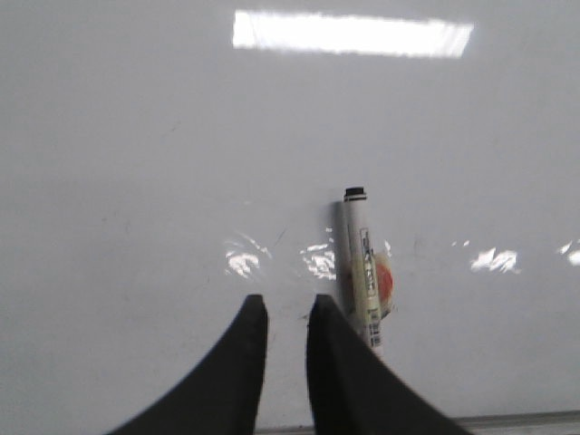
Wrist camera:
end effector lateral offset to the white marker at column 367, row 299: 2.0 in right.
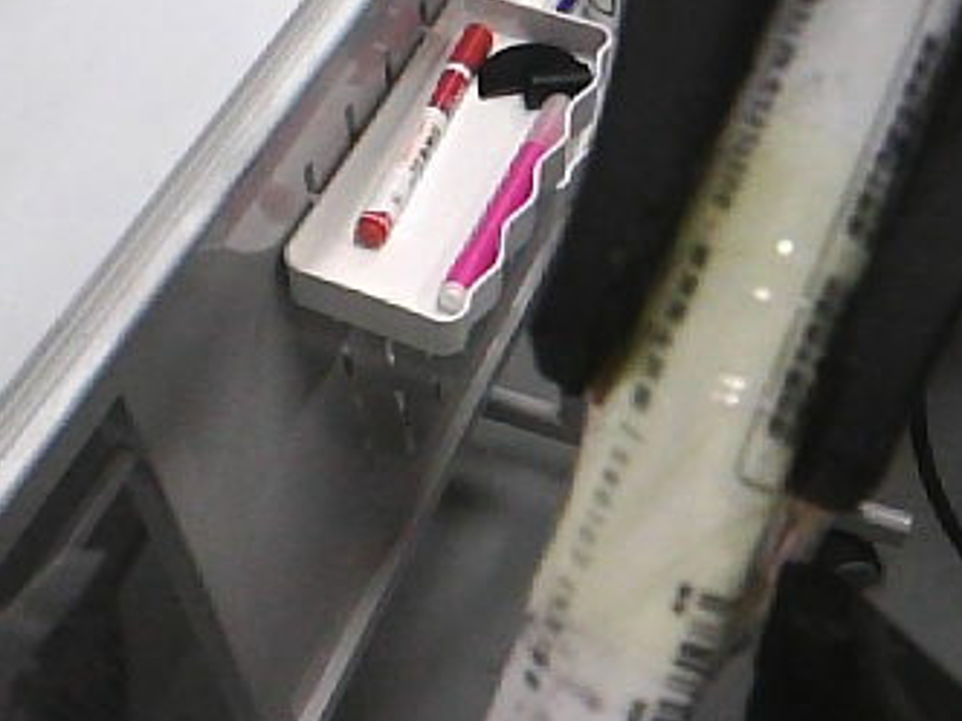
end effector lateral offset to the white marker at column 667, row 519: 0.6 in right.
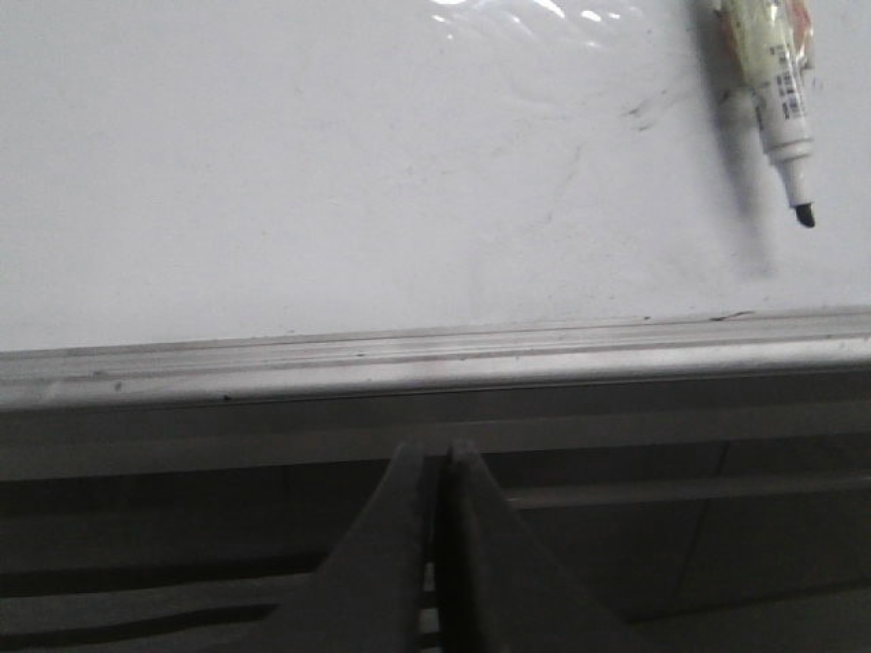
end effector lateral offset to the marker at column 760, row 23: 4.2 in right.
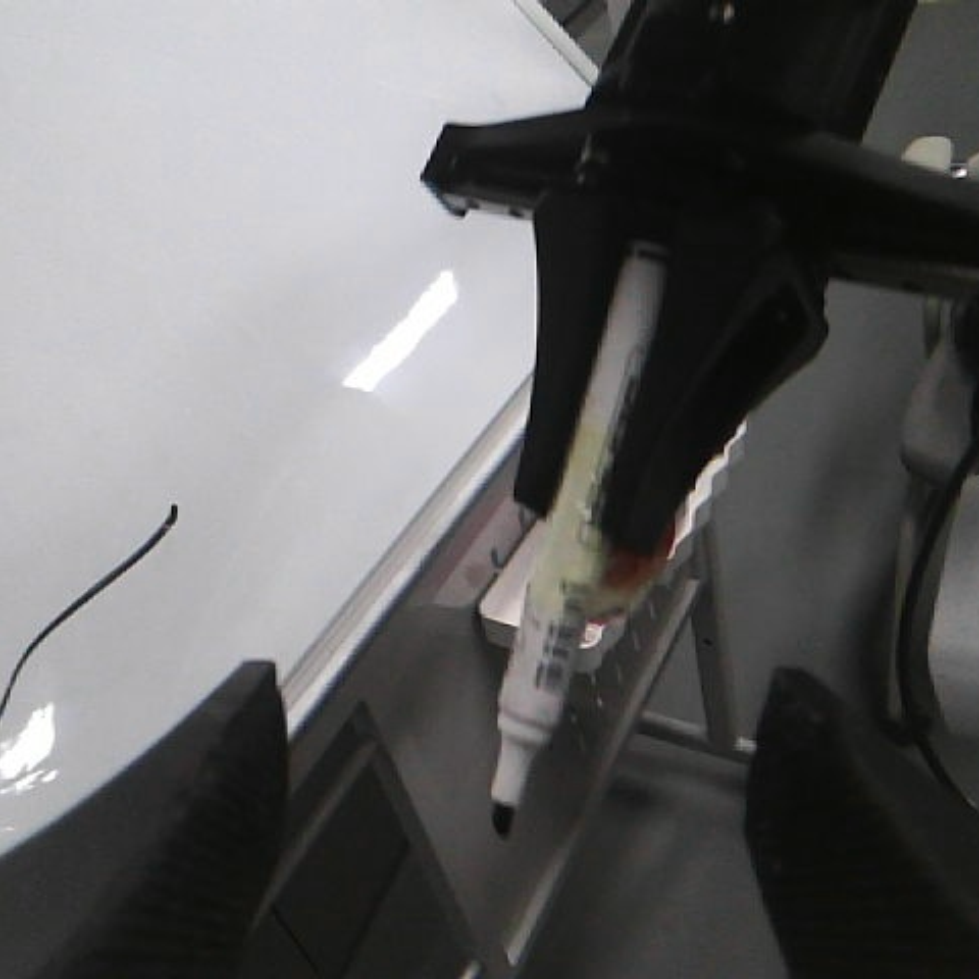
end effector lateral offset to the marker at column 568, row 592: 0.4 in right.
